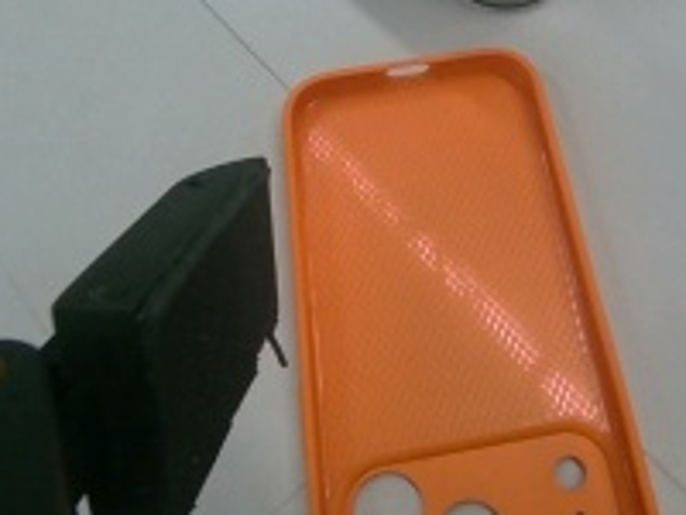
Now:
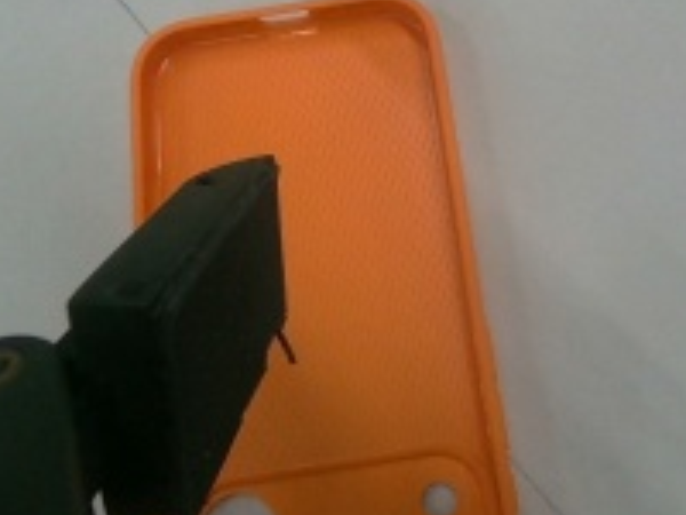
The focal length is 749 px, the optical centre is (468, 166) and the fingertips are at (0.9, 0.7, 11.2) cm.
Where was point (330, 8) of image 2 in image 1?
[447, 63]
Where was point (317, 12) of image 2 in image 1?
[435, 66]
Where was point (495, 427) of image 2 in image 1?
[619, 401]
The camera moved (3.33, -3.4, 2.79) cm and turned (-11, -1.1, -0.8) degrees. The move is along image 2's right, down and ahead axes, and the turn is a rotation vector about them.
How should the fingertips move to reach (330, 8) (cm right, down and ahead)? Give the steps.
Match in image 1: (447, 63)
Lens distortion: small
Without the rotation = (447, 63) rotated by (11, 1.1, 0.8) degrees = (463, -90)
Parallax in x = 463 − 330 = 133 px
Pixels from centre = 463 − 468 = -5 px
Depth = (focal length × move right − pixels from centre × move ahead) / parallax = (749 × 3.33 − (-5) × 2.79) / 133 = (2494.17 − (-13.95)) / 133 = 2508.12 / 133 = 18.9 cm
Right of the camera = (x − centre x) × depth / focal length = (330 − 468) × 18.9 / 749 = -3.5 cm
Down from the camera = (y − centre y) × depth / focal length = (8 − 166) × 18.9 / 749 = -4.0 cm
From the fingertips = (right, down, depth) − fingertips = (-3.5, -4.0, 18.9) − (0.9, 0.7, 11.2) = (-4.4, -4.7, 7.7) cm
If I closed now, would that point be between the fingertips? no
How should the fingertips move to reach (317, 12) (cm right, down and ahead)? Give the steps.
Match in image 1: (435, 66)
Lens distortion: small
Without the rotation = (435, 66) rotated by (11, 1.1, 0.8) degrees = (451, -86)
Parallax in x = 451 − 317 = 134 px
Pixels from centre = 451 − 468 = -17 px
Depth = (focal length × move right − pixels from centre × move ahead) / parallax = (749 × 3.33 − (-17) × 2.79) / 134 = (2494.17 − (-47.43)) / 134 = 2541.6 / 134 = 19.0 cm
Right of the camera = (x − centre x) × depth / focal length = (317 − 468) × 19.0 / 749 = -3.8 cm
Down from the camera = (y − centre y) × depth / focal length = (12 − 166) × 19.0 / 749 = -3.9 cm
From the fingertips = (right, down, depth) − fingertips = (-3.8, -3.9, 19.0) − (0.9, 0.7, 11.2) = (-4.7, -4.6, 7.8) cm
If I closed now, would that point be between the fingertips? no
